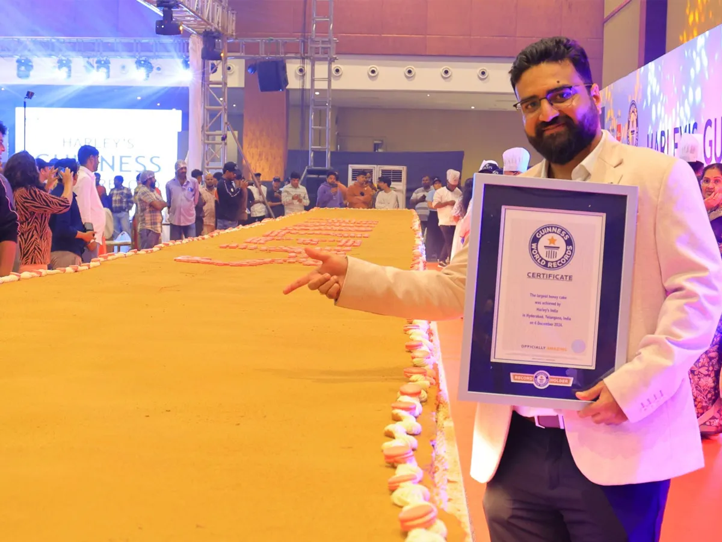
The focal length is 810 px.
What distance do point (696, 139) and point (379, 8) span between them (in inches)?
474

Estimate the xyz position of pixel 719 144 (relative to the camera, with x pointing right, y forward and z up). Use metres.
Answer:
(2.94, 6.60, 1.03)

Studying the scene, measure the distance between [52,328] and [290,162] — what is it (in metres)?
13.8

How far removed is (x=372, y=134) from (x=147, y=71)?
685cm

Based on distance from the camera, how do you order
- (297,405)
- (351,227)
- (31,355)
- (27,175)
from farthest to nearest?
(351,227)
(27,175)
(31,355)
(297,405)

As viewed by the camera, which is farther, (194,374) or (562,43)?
(194,374)

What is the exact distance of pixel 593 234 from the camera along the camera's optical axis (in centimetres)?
119

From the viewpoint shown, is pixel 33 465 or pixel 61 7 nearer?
pixel 33 465

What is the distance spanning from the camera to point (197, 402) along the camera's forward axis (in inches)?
56.9

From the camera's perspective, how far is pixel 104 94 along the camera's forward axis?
16.3m

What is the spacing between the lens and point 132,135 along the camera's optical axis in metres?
15.0

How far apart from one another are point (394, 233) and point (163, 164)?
389 inches

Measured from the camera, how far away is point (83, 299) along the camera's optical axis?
258 centimetres

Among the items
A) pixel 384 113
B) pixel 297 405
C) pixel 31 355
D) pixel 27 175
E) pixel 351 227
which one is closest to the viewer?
pixel 297 405

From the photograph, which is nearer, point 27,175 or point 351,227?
point 27,175

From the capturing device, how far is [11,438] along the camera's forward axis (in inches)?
48.1

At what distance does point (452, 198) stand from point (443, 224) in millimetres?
332

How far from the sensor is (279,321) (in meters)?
2.29

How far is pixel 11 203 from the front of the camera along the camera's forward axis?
3648 mm

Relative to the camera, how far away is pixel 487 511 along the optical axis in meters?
1.36

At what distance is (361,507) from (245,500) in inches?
5.7

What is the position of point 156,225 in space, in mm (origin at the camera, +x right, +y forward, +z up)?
(-2144, 8469, 477)

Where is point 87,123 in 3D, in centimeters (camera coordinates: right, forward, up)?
(-519, 1532, 281)
